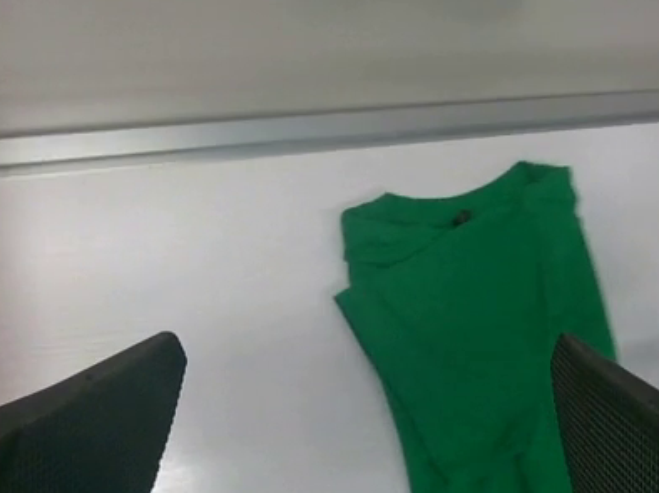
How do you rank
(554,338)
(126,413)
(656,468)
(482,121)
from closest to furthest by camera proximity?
(656,468) → (126,413) → (554,338) → (482,121)

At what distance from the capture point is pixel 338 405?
49.0cm

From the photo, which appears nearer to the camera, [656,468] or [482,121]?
[656,468]

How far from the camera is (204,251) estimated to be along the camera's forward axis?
50.7 centimetres

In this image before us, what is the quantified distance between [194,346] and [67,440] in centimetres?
39.4

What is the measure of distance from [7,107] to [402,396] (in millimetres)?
339

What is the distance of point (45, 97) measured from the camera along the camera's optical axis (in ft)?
1.481

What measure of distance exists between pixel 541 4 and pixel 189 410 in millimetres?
369

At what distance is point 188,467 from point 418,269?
22.4 centimetres

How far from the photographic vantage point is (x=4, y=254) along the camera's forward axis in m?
0.484

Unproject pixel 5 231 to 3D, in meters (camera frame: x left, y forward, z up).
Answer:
(0.229, 0.489, 0.010)

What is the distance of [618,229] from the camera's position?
574mm

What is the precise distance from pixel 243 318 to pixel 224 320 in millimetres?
13

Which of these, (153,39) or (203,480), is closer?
(153,39)

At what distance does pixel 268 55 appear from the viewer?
0.444m

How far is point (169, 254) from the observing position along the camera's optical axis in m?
0.502

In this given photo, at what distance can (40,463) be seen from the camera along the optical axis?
9.1 cm

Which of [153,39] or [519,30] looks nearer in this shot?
[153,39]

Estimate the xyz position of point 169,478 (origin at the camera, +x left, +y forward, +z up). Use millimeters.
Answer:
(109, 458, -160)

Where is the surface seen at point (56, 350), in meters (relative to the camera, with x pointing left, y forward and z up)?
(0.189, 0.471, -0.072)

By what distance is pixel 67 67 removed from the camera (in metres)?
0.421

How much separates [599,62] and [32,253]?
0.469 meters

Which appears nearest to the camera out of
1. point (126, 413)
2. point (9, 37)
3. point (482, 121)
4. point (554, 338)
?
point (126, 413)
